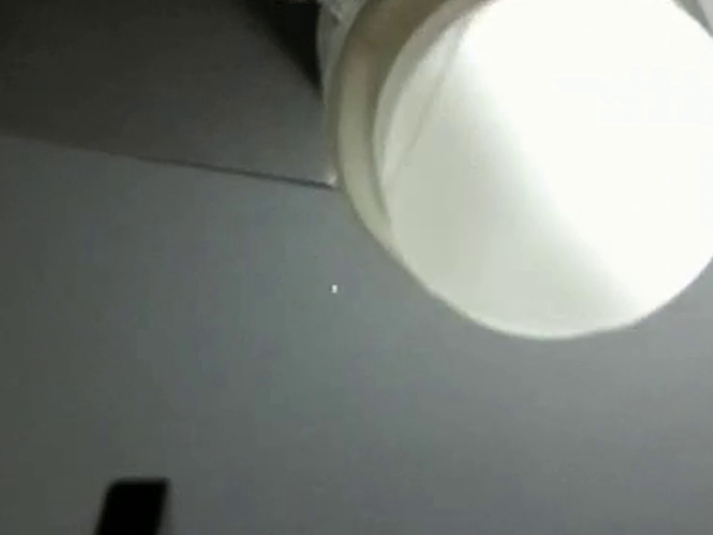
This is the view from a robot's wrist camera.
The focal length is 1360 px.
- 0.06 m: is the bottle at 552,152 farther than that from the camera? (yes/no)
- Yes
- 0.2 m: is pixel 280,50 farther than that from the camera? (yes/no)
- Yes
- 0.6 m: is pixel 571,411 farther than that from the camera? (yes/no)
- No
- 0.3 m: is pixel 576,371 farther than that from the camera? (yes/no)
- Yes
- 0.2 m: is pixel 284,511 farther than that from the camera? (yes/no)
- Yes
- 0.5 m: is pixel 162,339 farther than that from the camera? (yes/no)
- No
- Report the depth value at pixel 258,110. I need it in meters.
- 0.258 m
